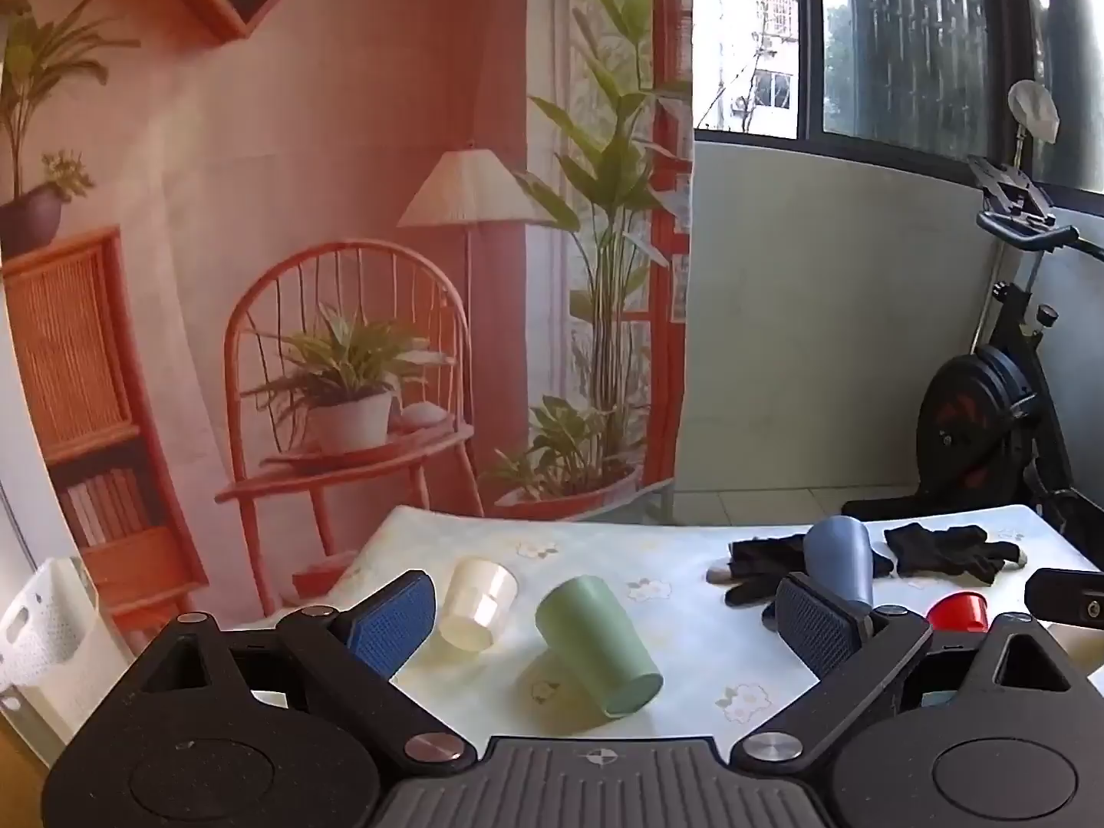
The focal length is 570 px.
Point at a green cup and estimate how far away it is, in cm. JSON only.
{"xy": [585, 625], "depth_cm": 41.9}
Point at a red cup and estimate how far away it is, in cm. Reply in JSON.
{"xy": [965, 611], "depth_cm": 41.6}
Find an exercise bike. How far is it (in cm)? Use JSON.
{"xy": [990, 445], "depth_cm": 114.8}
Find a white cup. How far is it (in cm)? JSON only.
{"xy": [479, 597], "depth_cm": 45.9}
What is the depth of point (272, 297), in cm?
69.7
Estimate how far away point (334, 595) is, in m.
0.53
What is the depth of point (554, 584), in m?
0.55
